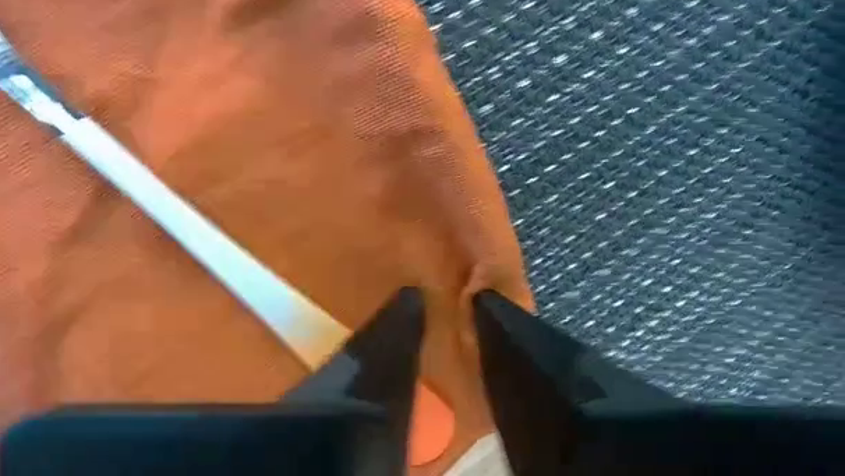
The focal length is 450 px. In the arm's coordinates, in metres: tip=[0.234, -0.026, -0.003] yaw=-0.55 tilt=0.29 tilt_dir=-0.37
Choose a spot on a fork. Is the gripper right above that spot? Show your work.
Fork: at (162, 218)
Where the gripper would land: (428, 289)
Gap right in the picture ≈ -0.061 m
Gap up in the picture ≈ 0.025 m
Picture right, in the arm's axes = (cos(yaw), sin(yaw)) = (cos(-0.55), sin(-0.55)) = (0.853, -0.523)
Picture up, in the arm's axes = (-sin(yaw), cos(yaw)) = (0.523, 0.853)
Move = gap right · picture right + gap up · picture up = -0.061 · (0.853, -0.523) + 0.025 · (0.523, 0.853) = (-0.039, 0.053) m
Goal = tip + move = (0.234, -0.026) + (-0.039, 0.053) = (0.195, 0.027) m
Distance to move = √((-0.039)² + 0.053²) = 0.066 m
Lined up (within 0.02 m)? 0.066 ≥ 0.02, so no
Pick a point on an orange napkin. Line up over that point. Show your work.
Orange napkin: at (273, 155)
Where the gripper would land: (428, 289)
Gap right in the picture ≈ -0.037 m
Gap up in the picture ≈ 0.037 m
Picture right, in the arm's axes = (cos(yaw), sin(yaw)) = (cos(-0.55), sin(-0.55)) = (0.853, -0.523)
Picture up, in the arm's axes = (-sin(yaw), cos(yaw)) = (0.523, 0.853)
Move = gap right · picture right + gap up · picture up = -0.037 · (0.853, -0.523) + 0.037 · (0.523, 0.853) = (-0.012, 0.051) m
Goal = tip + move = (0.234, -0.026) + (-0.012, 0.051) = (0.222, 0.025) m
Distance to move = √((-0.012)² + 0.051²) = 0.052 m
Lined up already (within 0.02 m)? 0.052 ≥ 0.02, so no
